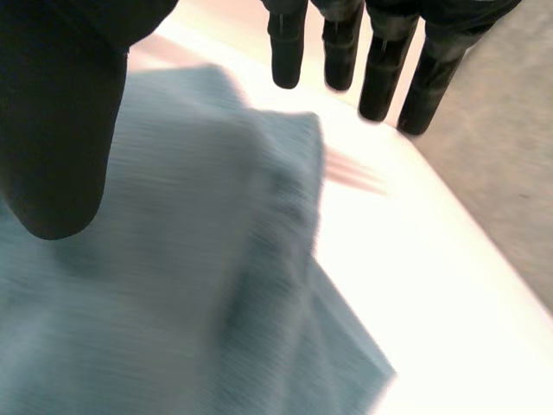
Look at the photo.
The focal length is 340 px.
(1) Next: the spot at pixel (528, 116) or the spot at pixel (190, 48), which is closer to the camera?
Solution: The spot at pixel (190, 48) is nearer.
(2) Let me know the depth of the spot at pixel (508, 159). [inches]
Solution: Around 27.2 inches.
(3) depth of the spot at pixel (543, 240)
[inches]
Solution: 24.1 inches from the camera.
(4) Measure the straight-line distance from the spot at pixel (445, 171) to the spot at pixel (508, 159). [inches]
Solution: I get 5.3 inches.
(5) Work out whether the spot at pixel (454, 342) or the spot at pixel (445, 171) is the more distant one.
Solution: I think the spot at pixel (445, 171).
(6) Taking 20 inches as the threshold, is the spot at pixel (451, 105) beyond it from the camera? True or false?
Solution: True
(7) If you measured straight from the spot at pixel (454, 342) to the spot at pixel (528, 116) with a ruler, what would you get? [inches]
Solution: 21.7 inches
